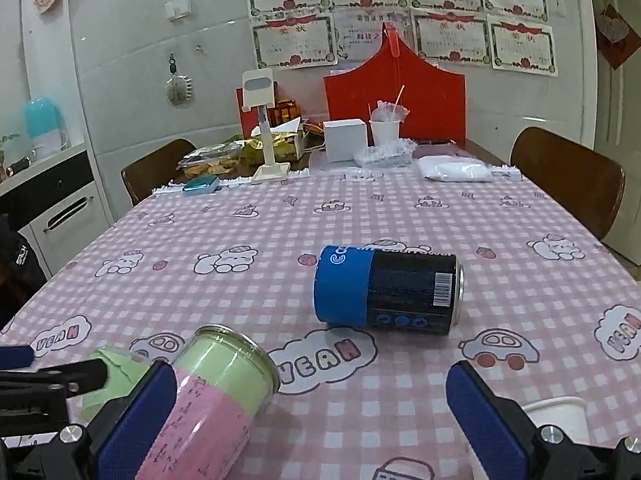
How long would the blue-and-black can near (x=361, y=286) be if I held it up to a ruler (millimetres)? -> 111 mm
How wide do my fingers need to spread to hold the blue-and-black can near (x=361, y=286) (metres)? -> 0.058 m
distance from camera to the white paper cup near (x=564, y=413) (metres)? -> 0.114 m
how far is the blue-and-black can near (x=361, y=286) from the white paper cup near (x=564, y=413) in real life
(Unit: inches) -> 6.5 in
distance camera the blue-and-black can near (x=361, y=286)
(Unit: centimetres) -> 24.6 cm
